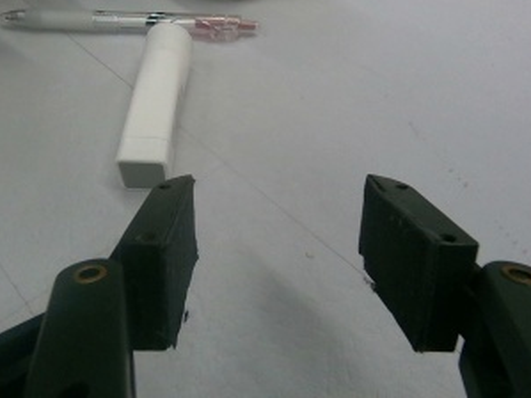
Question: How long would a straight line from the white tube @ (x=144, y=153) to the pen @ (x=217, y=27) be? (in inches)
Answer: About 4.7 in apart.

Question: Who's closer to the camera, the white tube @ (x=144, y=153) or the pen?
Answer: The white tube is in front.

Question: Does the white tube @ (x=144, y=153) have a width larger than 1.2 in? Yes or no?
Answer: No.

